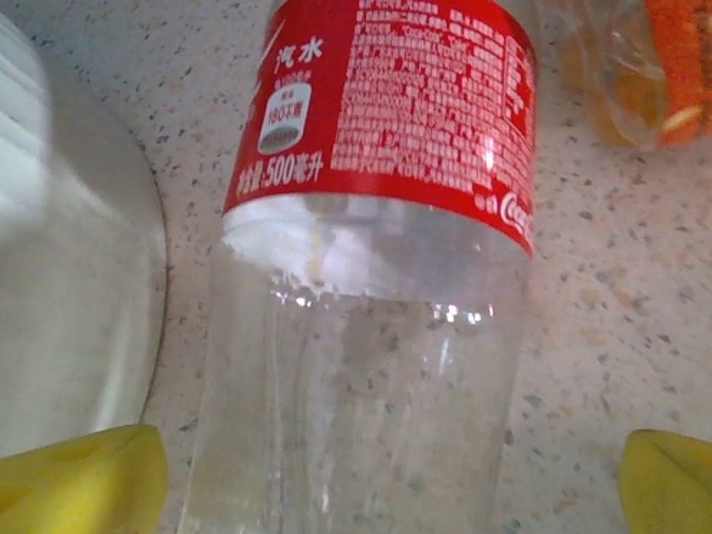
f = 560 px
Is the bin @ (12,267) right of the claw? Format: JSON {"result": false}
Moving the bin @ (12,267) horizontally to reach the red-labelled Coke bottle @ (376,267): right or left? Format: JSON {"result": "right"}
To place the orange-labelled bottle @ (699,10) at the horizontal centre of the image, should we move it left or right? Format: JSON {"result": "left"}
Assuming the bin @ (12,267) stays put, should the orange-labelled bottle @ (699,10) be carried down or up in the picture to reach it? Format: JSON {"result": "down"}
